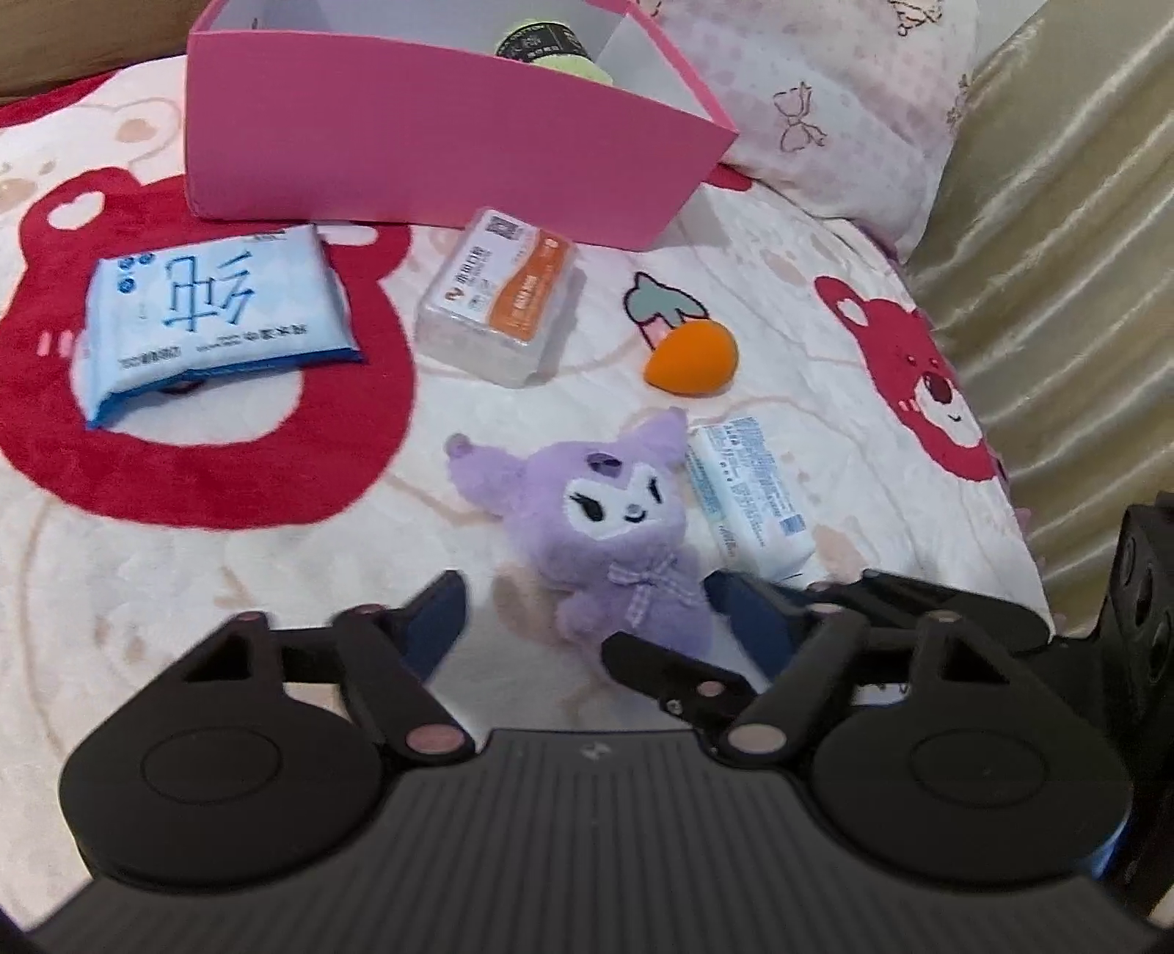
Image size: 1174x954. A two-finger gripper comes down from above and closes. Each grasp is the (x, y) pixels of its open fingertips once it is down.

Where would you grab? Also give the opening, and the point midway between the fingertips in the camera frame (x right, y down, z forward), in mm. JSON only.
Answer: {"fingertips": [[632, 349], [743, 379]], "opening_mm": 72, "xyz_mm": [55, -49, 296]}

